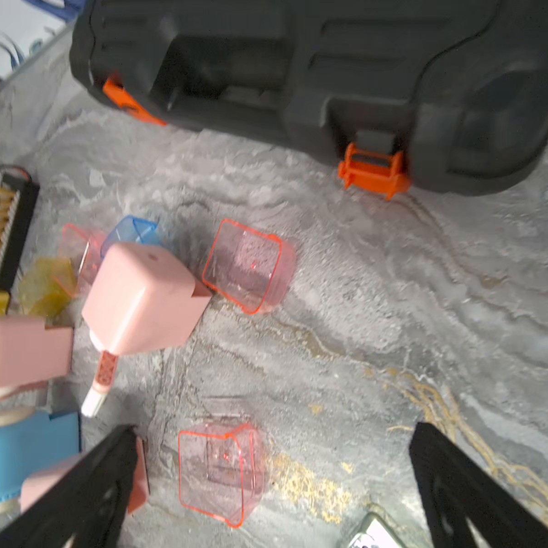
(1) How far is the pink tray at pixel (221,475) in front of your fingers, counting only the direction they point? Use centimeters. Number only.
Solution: 9.2
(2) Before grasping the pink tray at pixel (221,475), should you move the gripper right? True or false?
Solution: False.
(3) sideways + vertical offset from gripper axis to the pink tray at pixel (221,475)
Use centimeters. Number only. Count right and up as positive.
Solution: [-4.7, -16.7]
